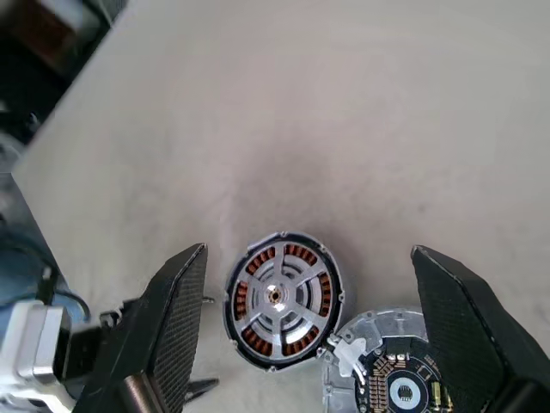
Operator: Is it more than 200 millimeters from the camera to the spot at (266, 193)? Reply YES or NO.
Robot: YES
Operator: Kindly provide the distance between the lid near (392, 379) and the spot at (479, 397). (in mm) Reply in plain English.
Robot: The segment joining the lid near (392, 379) and the spot at (479, 397) has a length of 119 millimeters.
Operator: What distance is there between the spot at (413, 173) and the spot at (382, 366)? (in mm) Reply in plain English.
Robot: The segment joining the spot at (413, 173) and the spot at (382, 366) has a length of 133 millimeters.
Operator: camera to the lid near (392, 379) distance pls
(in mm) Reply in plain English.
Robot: As far as I can tell, the lid near (392, 379) is 175 millimeters from the camera.
